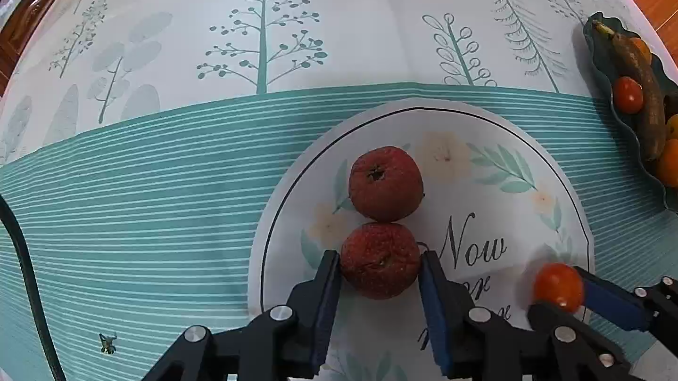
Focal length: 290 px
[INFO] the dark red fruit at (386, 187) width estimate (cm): 3.1
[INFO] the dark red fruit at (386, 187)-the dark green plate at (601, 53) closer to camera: dark red fruit
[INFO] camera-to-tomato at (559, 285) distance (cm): 11.2
